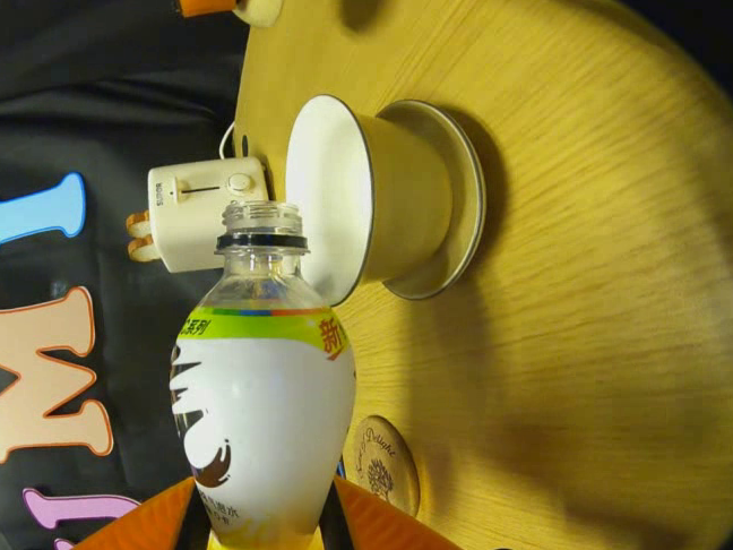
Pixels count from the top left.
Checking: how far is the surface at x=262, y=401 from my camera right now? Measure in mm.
Approximately 84 mm.

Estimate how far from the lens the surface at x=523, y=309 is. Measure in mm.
Approximately 158 mm.

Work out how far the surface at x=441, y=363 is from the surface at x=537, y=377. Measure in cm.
Approximately 7.4 cm.

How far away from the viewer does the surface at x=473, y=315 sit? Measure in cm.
Approximately 18.9 cm.

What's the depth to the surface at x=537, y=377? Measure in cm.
Approximately 15.0 cm.

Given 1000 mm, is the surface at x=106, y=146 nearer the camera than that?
Yes.

